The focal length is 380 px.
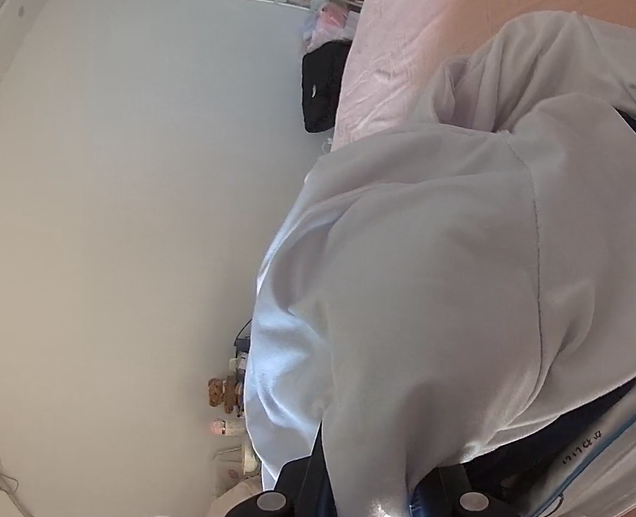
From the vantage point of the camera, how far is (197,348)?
1.756 metres

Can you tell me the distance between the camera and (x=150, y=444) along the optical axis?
1.662 metres

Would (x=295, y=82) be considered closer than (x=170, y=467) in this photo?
No

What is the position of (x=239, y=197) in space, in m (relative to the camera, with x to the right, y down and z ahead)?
(-0.399, -0.312, 1.857)

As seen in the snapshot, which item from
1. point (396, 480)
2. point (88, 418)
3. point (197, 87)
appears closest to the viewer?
point (396, 480)

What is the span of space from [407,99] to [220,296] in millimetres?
1535

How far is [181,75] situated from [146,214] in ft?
2.629

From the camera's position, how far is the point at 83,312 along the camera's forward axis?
1.644 m

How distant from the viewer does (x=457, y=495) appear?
0.221 feet

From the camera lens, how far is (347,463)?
8.1cm

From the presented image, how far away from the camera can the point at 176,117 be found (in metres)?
1.818

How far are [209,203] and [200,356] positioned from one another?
2.465ft

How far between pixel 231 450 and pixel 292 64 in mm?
2099

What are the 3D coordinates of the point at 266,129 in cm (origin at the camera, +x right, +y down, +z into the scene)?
(-28.4, -68.7, 190.5)

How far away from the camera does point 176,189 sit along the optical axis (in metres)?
1.796

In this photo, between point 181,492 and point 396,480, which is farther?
point 181,492

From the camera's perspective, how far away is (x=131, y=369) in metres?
1.677

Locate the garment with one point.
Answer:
(437,274)
